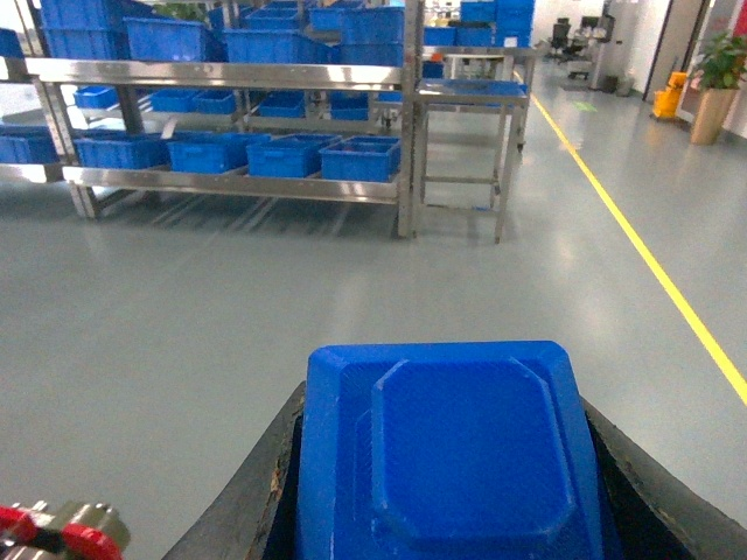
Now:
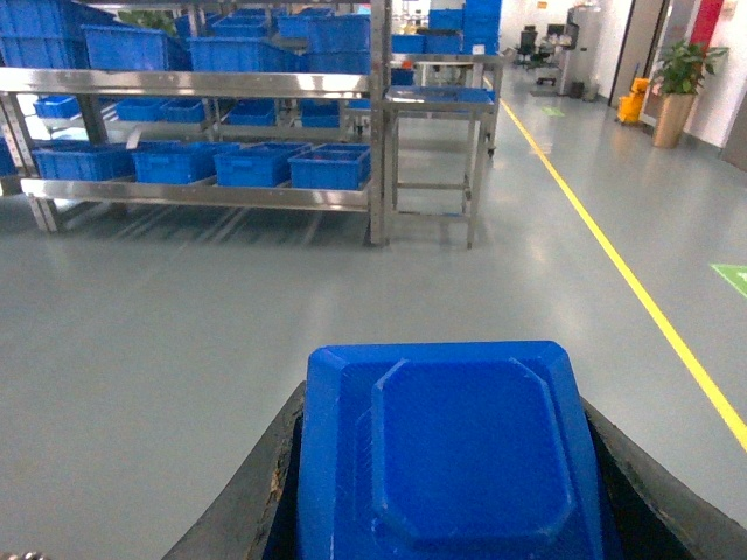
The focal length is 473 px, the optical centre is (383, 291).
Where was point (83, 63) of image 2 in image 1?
[124, 54]
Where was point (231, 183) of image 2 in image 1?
[262, 173]
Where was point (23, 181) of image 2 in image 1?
[65, 168]
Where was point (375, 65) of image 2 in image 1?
[408, 58]
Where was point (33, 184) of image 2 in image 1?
[72, 172]
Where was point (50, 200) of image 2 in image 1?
[89, 187]
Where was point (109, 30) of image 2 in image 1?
[149, 22]
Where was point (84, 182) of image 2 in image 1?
[121, 170]
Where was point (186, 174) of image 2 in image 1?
[218, 164]
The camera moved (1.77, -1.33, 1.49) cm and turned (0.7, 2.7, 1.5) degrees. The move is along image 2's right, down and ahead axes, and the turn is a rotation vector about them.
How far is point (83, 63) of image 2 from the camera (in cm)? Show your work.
In image 1: (124, 54)
Lens distortion: small
Corrected for the turn = (124, 54) rotated by (-0.7, -2.7, -1.5) degrees = (90, 62)
Disparity in x = 90 - 83 = 7 px, too small to triangulate
Estimated depth: about 219.9 cm
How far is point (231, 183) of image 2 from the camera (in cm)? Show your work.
In image 1: (262, 173)
Lens distortion: small
Corrected for the turn = (262, 173) rotated by (-0.7, -2.7, -1.5) degrees = (235, 181)
Disparity in x = 235 - 231 = 4 px, too small to triangulate
Estimated depth: about 241.0 cm
